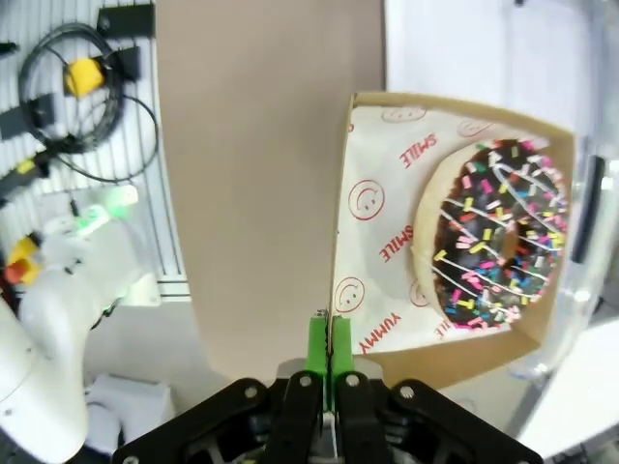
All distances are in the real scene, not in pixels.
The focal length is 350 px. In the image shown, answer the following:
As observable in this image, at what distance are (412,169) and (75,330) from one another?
0.44 m

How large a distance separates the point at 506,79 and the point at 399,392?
0.42 m

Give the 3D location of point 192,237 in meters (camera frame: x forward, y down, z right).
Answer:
(0.435, -0.005, -0.152)

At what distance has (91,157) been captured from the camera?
0.51m

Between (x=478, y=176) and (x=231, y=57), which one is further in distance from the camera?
(x=231, y=57)

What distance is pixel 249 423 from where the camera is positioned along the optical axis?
0.09 m

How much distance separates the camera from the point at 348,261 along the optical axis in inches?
6.18

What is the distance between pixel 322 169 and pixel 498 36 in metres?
0.28

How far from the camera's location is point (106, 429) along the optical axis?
4.500 feet

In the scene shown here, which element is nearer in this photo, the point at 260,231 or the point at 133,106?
the point at 260,231

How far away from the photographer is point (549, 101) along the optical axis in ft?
1.21

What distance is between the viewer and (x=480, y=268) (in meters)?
0.15

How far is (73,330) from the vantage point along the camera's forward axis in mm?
367

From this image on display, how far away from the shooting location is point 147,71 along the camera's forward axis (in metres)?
0.47

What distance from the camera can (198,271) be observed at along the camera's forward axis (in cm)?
45.6

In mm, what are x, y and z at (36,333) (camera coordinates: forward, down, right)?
(330, 114, -341)

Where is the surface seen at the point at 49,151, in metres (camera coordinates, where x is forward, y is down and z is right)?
(0.471, -0.153, -0.447)

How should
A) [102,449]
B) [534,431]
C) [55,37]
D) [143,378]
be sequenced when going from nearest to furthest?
[55,37]
[534,431]
[102,449]
[143,378]

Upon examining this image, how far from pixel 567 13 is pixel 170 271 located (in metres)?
0.78

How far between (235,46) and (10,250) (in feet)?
2.10

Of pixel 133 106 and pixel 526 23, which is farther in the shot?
pixel 133 106

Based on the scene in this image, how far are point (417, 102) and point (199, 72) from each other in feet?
0.99

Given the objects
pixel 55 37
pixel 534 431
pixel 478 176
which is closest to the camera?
pixel 478 176
